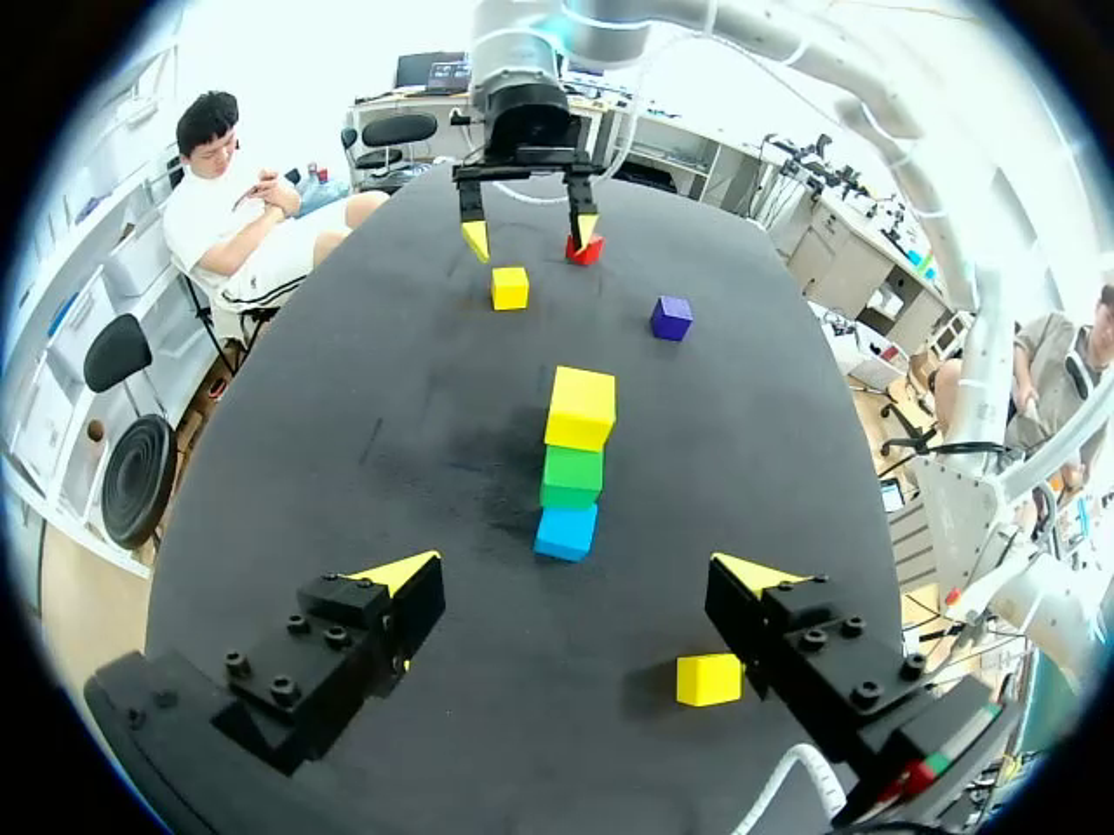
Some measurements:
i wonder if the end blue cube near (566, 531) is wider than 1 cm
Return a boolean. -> true
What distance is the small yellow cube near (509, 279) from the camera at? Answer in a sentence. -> The estimated depth of the small yellow cube near (509, 279) from the camera is 31.4 cm.
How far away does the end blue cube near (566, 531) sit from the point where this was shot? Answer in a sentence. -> The distance from the camera to the end blue cube near (566, 531) is 20.0 cm.
